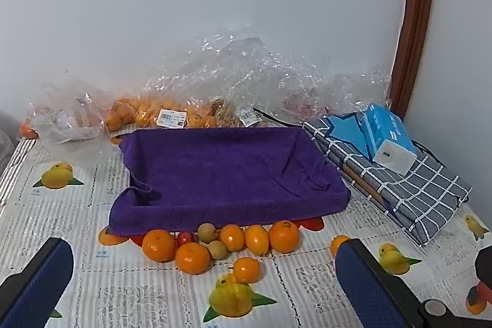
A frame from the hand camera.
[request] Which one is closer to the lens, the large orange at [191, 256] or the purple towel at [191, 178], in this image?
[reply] The large orange, it seems.
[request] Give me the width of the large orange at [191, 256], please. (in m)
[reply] 0.042 meters or so.
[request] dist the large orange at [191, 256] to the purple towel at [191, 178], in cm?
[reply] About 17.6 centimeters apart.
